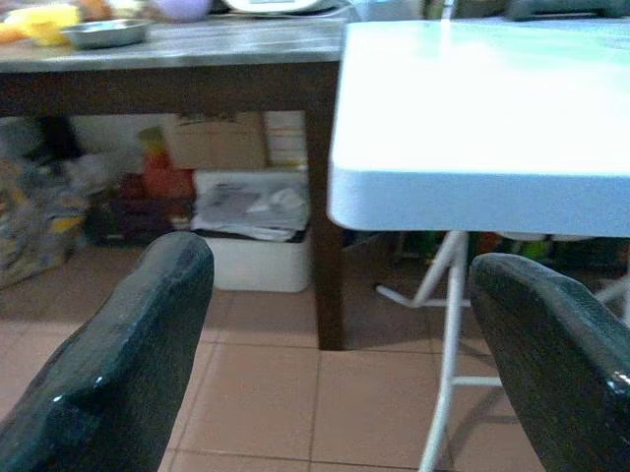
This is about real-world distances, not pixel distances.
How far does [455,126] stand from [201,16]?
2.947 ft

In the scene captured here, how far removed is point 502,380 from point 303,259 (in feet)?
3.36

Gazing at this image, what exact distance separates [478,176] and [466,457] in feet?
2.54

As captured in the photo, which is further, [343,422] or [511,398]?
[343,422]

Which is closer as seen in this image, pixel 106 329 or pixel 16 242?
pixel 106 329

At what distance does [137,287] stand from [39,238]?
1438 millimetres

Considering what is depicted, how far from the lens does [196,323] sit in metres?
0.09

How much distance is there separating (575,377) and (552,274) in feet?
0.07

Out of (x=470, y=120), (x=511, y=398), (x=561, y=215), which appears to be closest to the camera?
(x=511, y=398)

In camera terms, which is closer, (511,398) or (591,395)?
(591,395)

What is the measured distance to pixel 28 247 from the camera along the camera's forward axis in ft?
4.10

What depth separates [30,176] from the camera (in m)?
1.22

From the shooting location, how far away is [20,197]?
1.17 m

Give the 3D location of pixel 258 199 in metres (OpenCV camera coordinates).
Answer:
(-0.172, -0.094, 1.117)

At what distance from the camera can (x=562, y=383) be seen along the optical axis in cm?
6.7

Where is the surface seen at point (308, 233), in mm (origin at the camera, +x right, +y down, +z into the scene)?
(-31, 2, 1077)

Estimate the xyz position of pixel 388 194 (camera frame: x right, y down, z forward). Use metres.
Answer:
(0.038, -0.022, 0.225)

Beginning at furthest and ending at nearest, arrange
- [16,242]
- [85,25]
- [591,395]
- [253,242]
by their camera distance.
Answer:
[16,242] > [253,242] > [85,25] > [591,395]

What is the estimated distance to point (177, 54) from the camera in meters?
0.61

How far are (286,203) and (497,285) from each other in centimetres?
100.3

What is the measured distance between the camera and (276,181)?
3.914 feet

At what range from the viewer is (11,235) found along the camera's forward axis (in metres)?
1.21

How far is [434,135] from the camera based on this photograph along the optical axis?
10.04 inches
